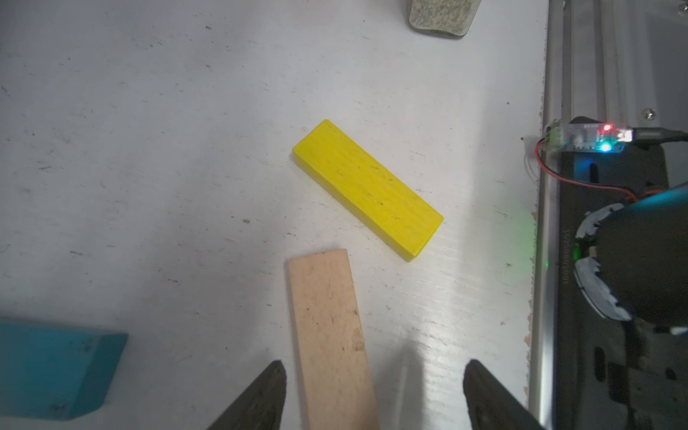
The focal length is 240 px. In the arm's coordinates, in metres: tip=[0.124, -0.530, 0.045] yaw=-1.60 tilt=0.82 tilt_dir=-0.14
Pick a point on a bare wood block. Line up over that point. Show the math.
Bare wood block: at (338, 386)
Where the gripper would land: (362, 361)
Offset right in the picture ≈ -0.011 m
Offset up in the picture ≈ -0.008 m
Picture right, in the arm's axes = (cos(yaw), sin(yaw)) = (cos(-1.60), sin(-1.60)) = (-0.029, -1.000)
Picture up, in the arm's axes = (-sin(yaw), cos(yaw)) = (1.000, -0.029)
Move = offset right · picture right + offset up · picture up = -0.011 · (-0.029, -1.000) + (-0.008) · (1.000, -0.029) = (-0.008, 0.011) m
New position = tip + move = (0.124, -0.530) + (-0.008, 0.011) = (0.116, -0.519) m
Distance to move = √((-0.008)² + 0.011²) = 0.014 m
Lined up already (within 0.02 m)? 0.014 < 0.02, so yes
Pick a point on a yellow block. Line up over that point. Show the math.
Yellow block: at (354, 178)
Where the gripper would land: (362, 361)
Offset right in the picture ≈ -0.003 m
Offset up in the picture ≈ 0.085 m
Picture right, in the arm's axes = (cos(yaw), sin(yaw)) = (cos(-1.60), sin(-1.60)) = (-0.029, -1.000)
Picture up, in the arm's axes = (-sin(yaw), cos(yaw)) = (1.000, -0.029)
Move = offset right · picture right + offset up · picture up = -0.003 · (-0.029, -1.000) + 0.085 · (1.000, -0.029) = (0.085, 0.001) m
New position = tip + move = (0.124, -0.530) + (0.085, 0.001) = (0.209, -0.529) m
Distance to move = √(0.085² + 0.001²) = 0.085 m
Lined up already (within 0.02 m)? 0.085 ≥ 0.02, so no
